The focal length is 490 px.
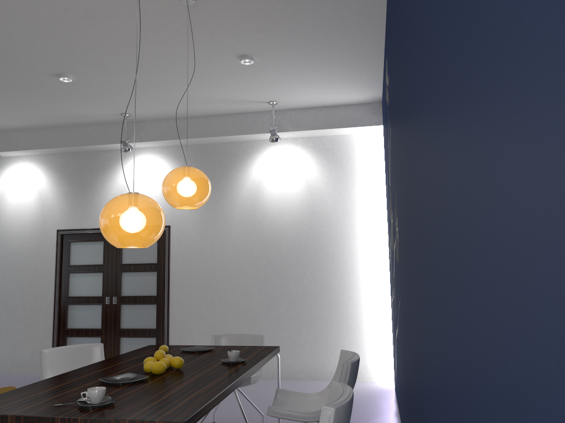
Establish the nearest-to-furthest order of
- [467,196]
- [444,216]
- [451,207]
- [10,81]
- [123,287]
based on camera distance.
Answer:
1. [467,196]
2. [451,207]
3. [444,216]
4. [10,81]
5. [123,287]

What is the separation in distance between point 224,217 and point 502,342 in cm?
608

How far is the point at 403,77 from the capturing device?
2520 millimetres

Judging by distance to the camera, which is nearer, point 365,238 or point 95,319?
point 365,238

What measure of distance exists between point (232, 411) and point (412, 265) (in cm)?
326

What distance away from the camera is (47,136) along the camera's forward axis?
704cm

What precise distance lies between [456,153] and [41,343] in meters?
7.33

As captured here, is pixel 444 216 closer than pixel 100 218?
Yes

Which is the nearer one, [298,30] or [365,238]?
[298,30]

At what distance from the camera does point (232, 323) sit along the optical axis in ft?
21.4

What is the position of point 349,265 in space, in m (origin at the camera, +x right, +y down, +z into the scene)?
(0.87, 0.70, 6.33)

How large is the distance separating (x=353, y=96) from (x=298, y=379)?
12.0ft

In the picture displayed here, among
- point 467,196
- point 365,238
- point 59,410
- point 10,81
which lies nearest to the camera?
point 467,196

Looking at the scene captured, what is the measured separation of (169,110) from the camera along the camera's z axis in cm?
637

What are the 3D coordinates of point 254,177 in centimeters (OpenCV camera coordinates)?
(-39, -47, 671)

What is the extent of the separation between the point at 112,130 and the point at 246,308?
3113mm

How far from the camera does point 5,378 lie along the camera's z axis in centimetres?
671

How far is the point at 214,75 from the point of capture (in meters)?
5.28

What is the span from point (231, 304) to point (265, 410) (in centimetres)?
186

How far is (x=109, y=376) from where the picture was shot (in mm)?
2807

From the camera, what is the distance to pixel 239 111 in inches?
254

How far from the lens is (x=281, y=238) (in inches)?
257

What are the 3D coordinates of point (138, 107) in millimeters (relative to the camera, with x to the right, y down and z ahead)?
(-1828, -1330, 6223)
